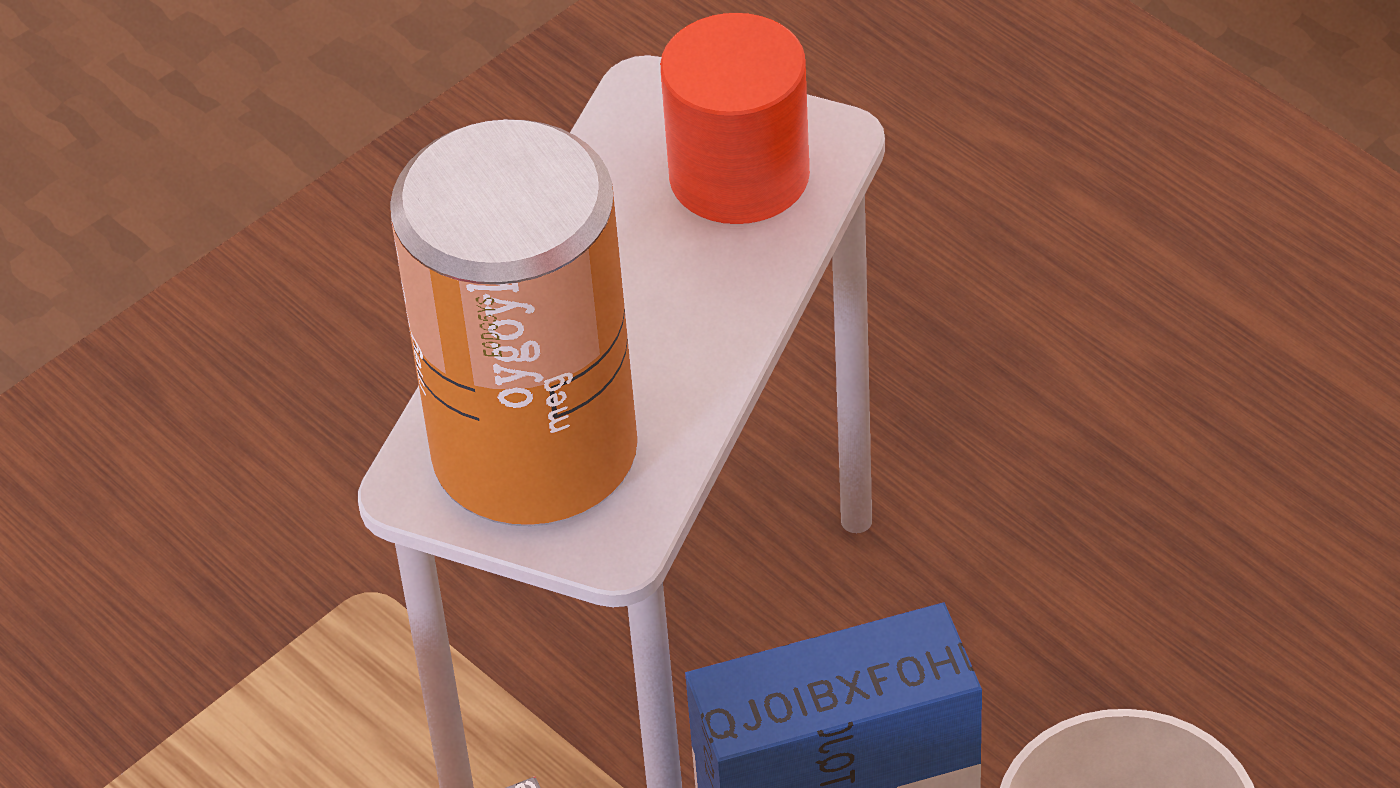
Prompt: How far does the cylinder near [736, 117] lie from the point of view of this shot?
Response: roughly 1.194m

Prompt: How far does the camera sit from the can near [517, 320]?
Response: roughly 1.075m

Prompt: is the surface at [611, 407] further away than 0.5m from cam
(Y/N)
Response: Y

Prompt: Does the surface at [572, 193] lie farther from the camera than the surface at [918, 146]? (Y/N)
Response: N

Prompt: Please tell me the depth of the surface at [273, 360] as seen from the camera.
Response: roughly 1.475m

Prompt: How far away does the surface at [470, 238] sit from the point where this was shot?
Response: roughly 1.069m

